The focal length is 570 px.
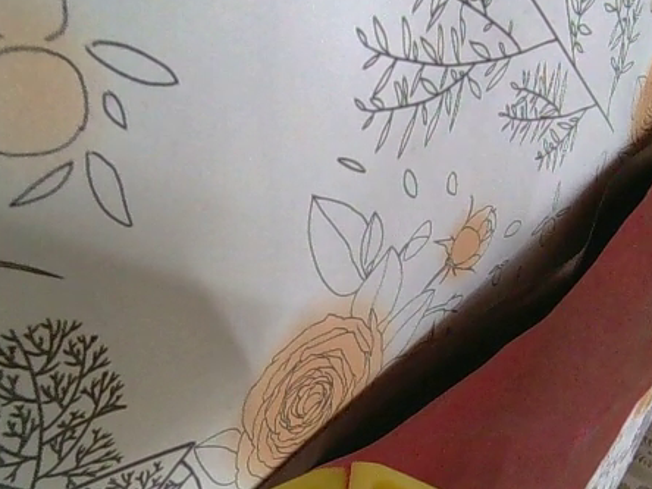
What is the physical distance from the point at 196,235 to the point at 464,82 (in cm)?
6.4

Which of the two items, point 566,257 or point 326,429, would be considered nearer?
point 326,429

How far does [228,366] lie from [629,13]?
0.479 ft

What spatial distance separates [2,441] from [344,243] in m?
0.061

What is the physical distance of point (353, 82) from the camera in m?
0.092

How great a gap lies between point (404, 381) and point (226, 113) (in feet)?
0.290

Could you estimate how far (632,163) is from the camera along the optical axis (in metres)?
0.208

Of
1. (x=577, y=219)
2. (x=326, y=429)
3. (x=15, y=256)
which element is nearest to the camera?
(x=15, y=256)

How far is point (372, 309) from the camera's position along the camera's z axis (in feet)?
0.390

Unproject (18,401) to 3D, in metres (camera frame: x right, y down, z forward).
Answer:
(-0.038, 0.019, 0.069)

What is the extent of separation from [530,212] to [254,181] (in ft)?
0.333

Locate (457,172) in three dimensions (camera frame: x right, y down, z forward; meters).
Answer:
(0.028, -0.015, 0.123)

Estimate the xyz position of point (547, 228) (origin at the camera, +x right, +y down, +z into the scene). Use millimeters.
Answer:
(67, -5, 173)

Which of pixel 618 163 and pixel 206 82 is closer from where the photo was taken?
pixel 206 82

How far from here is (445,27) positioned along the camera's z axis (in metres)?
0.103

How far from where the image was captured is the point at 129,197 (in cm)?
7.1

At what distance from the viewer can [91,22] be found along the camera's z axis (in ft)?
0.200

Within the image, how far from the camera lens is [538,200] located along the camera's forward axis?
16.0 cm

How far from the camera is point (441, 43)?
10.4cm

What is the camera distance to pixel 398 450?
0.424 ft

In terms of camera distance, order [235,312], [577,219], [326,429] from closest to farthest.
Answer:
[235,312] → [326,429] → [577,219]

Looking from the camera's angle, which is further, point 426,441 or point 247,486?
point 426,441

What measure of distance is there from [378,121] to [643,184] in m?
0.161
